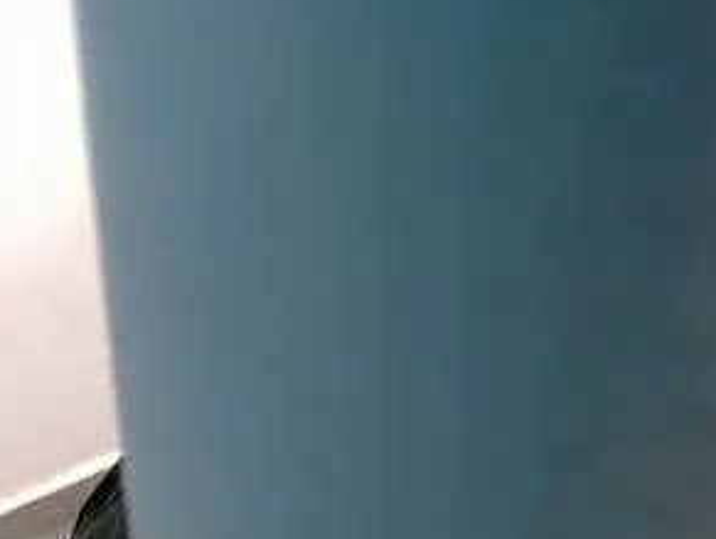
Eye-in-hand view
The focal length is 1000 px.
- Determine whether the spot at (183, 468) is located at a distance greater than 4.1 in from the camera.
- No.
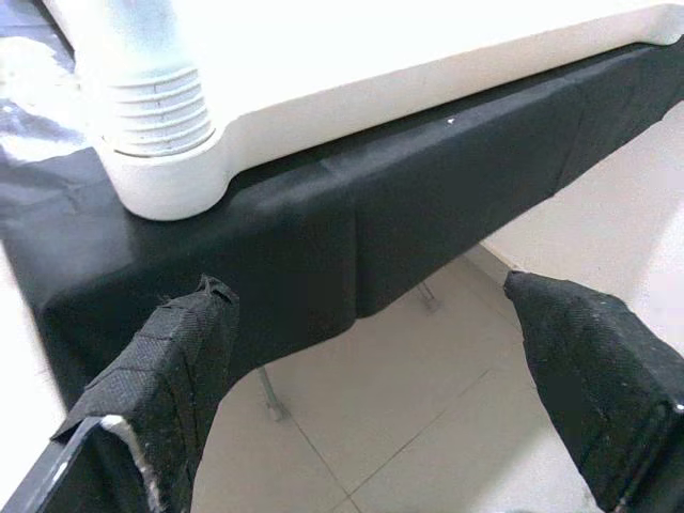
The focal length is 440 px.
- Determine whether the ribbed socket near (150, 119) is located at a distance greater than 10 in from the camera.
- No.
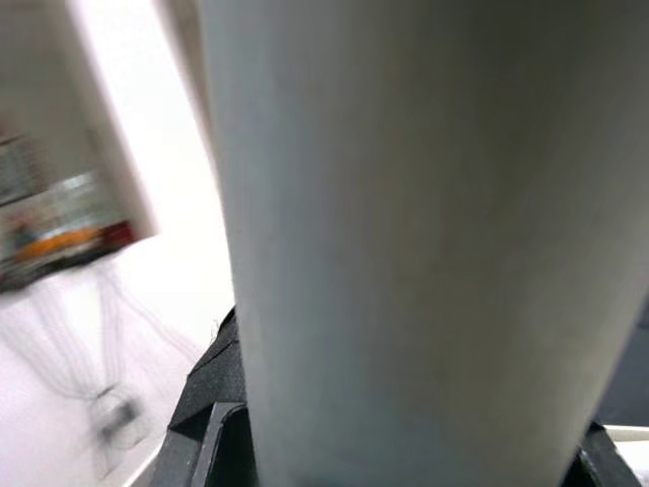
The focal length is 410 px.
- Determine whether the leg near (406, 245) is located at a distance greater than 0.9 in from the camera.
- Yes.
